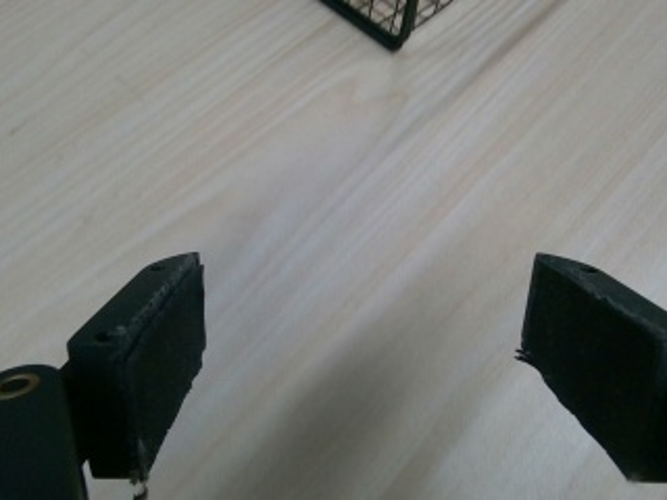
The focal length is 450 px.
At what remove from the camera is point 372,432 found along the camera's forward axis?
0.14m

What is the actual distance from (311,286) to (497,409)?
7.2cm

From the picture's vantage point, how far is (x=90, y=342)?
0.207ft

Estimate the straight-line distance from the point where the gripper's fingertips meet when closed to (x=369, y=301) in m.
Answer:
0.05

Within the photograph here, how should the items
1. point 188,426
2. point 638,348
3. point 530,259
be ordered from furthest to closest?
point 530,259 > point 188,426 > point 638,348

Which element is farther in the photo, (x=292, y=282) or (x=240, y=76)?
(x=240, y=76)

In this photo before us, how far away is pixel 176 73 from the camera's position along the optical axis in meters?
0.20

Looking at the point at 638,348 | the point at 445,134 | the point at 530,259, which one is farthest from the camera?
the point at 445,134

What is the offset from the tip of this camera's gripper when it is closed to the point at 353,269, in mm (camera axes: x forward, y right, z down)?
(50, -1, 1)

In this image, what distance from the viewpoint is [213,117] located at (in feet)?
0.62

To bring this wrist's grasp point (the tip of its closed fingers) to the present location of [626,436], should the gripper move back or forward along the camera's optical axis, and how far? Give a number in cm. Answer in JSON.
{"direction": "back", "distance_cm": 4.1}

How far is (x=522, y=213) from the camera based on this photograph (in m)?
0.17

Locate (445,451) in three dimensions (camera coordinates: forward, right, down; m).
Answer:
(0.140, 0.034, 0.062)

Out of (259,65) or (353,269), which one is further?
(259,65)

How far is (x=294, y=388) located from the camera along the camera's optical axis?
0.482 ft

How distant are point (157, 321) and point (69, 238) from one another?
118mm

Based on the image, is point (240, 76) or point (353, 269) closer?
point (353, 269)

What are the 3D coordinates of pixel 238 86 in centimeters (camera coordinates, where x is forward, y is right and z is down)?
(19.4, -4.1, -7.1)

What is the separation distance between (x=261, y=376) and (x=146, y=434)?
0.08 meters

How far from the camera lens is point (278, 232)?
168mm

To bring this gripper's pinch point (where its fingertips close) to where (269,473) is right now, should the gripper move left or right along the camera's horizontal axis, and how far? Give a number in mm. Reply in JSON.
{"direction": "left", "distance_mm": 28}

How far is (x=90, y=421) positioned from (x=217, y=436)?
83 mm

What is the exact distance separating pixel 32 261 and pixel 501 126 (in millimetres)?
190

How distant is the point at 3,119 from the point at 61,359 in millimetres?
113

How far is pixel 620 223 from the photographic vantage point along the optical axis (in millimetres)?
168

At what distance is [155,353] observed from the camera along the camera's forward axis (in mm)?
73

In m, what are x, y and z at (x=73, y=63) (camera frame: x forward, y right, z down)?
(0.200, -0.118, -0.085)
